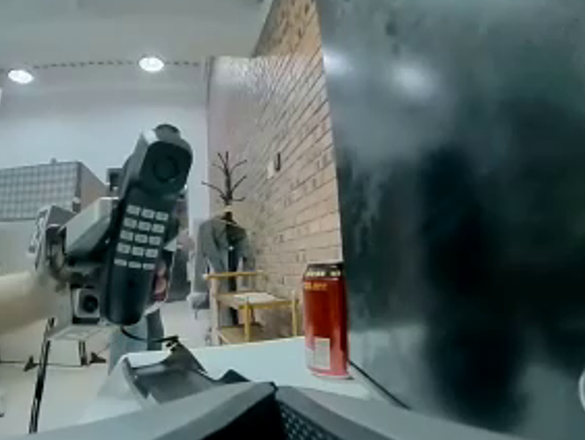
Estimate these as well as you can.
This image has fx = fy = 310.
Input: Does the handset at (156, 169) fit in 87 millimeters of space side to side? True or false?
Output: true
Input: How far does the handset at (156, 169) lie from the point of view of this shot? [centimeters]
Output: approximately 23.0 centimeters
